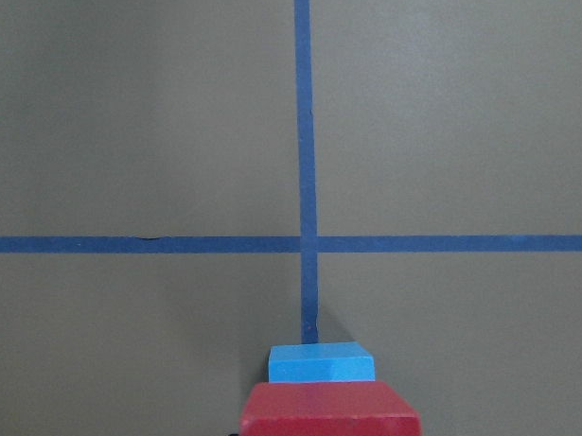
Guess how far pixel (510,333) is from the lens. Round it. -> ~26 centimeters.
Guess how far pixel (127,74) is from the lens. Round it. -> ~28 centimeters.
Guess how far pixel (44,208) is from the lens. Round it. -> ~27 centimeters.
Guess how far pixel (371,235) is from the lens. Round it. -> ~26 centimeters.
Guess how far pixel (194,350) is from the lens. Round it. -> ~26 centimeters.
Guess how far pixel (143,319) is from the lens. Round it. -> ~26 centimeters.
